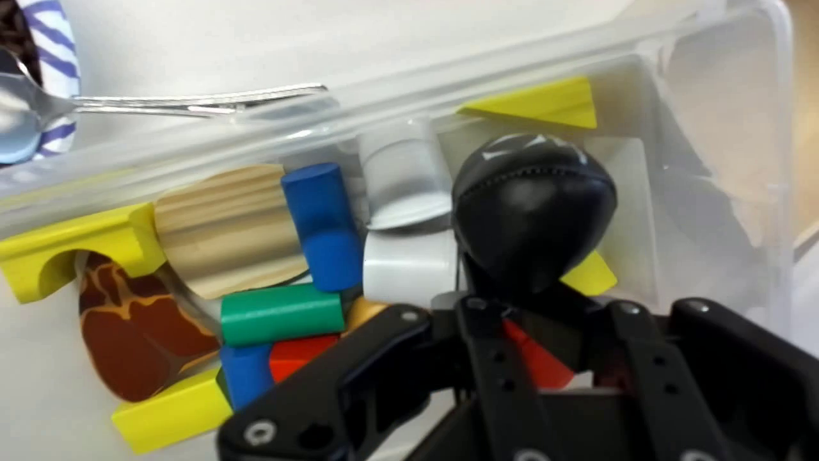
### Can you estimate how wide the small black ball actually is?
1.8 inches

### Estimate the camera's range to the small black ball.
5.0 inches

